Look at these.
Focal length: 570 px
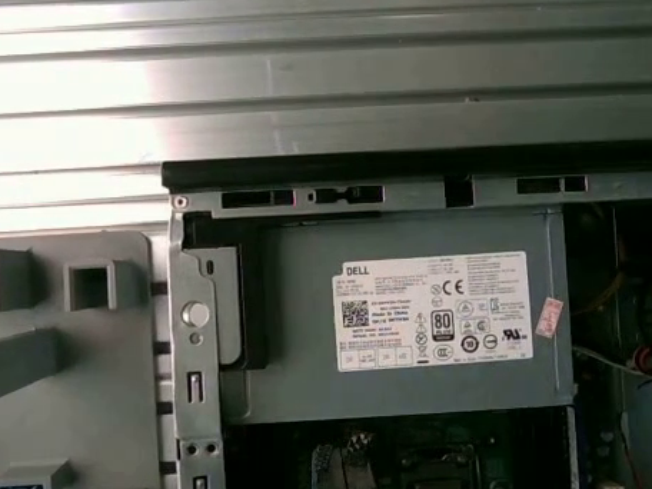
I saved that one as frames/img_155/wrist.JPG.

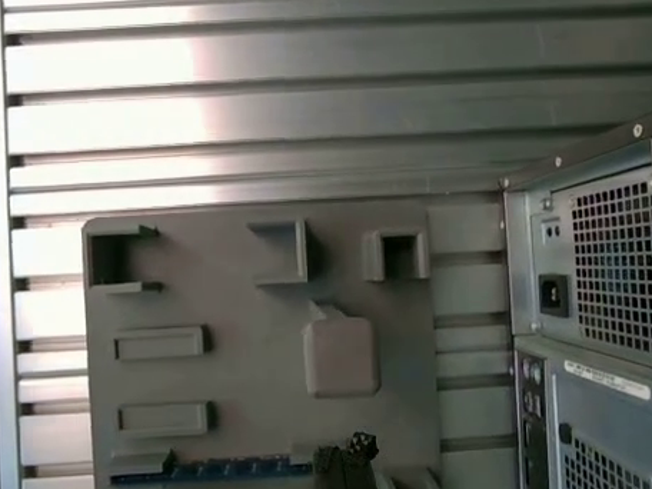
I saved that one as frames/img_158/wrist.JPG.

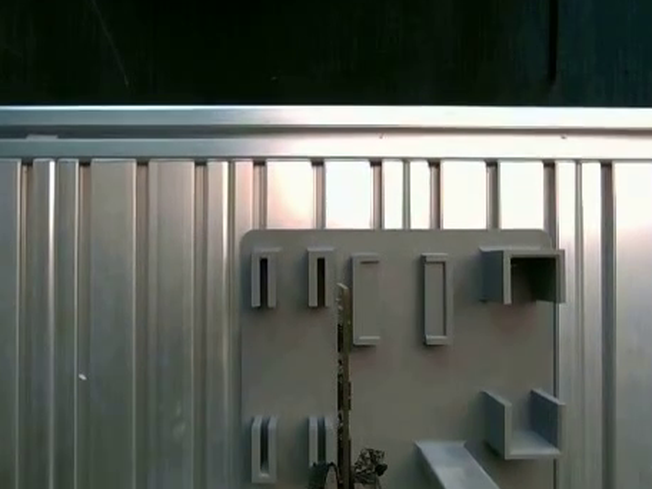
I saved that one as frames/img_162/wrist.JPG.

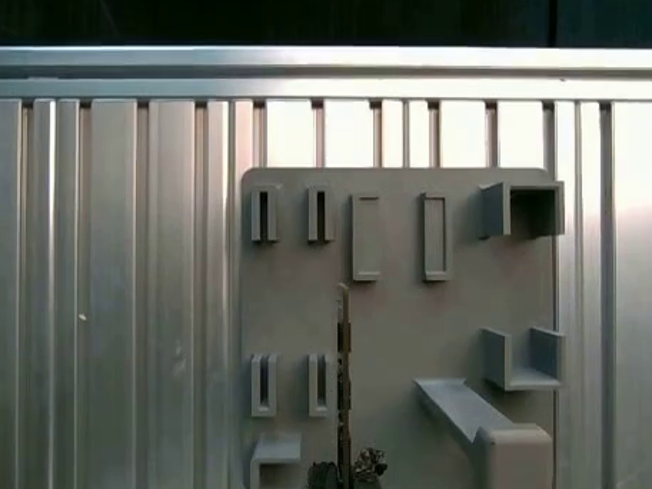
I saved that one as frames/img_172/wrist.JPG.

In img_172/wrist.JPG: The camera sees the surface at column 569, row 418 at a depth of 0.39m.
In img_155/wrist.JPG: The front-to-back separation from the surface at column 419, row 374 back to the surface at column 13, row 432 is 0.14m.
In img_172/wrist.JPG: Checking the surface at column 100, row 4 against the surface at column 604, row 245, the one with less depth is the surface at column 604, row 245.
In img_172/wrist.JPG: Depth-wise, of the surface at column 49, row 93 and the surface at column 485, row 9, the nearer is the surface at column 49, row 93.
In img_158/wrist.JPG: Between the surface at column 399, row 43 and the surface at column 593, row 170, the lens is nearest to the surface at column 593, row 170.
